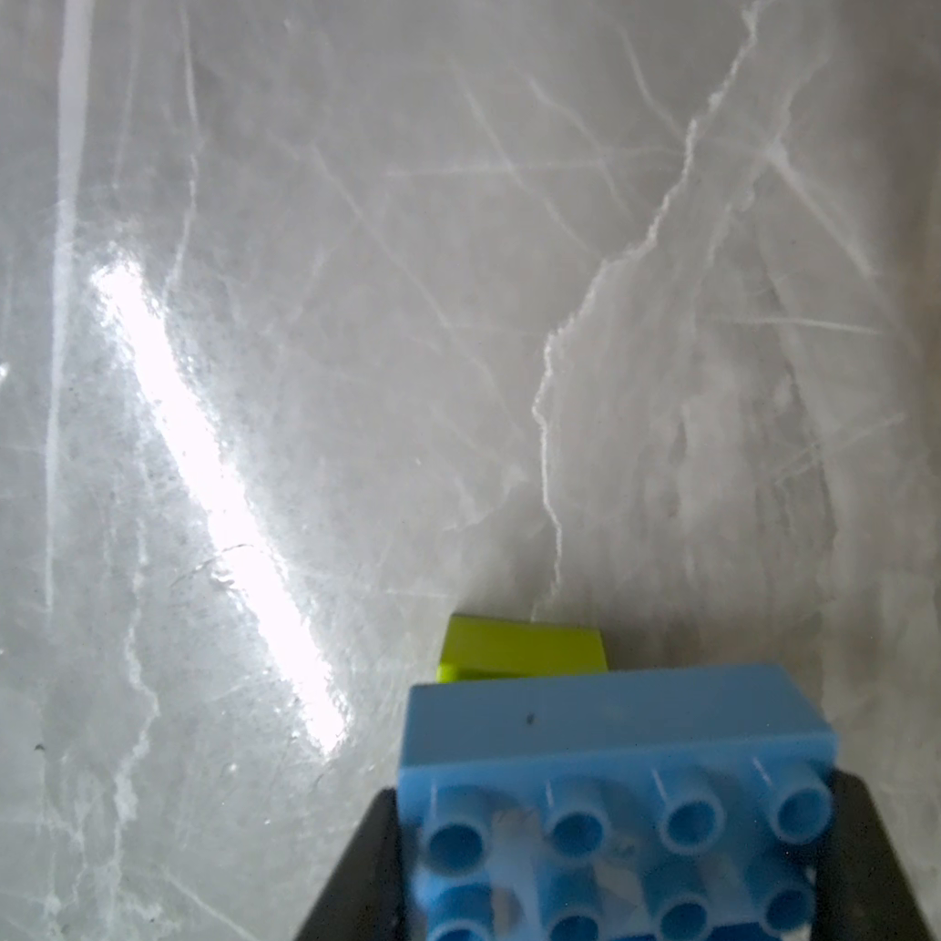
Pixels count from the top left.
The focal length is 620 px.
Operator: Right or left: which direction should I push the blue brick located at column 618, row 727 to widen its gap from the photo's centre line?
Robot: right
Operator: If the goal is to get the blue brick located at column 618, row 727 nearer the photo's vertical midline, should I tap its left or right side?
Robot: right
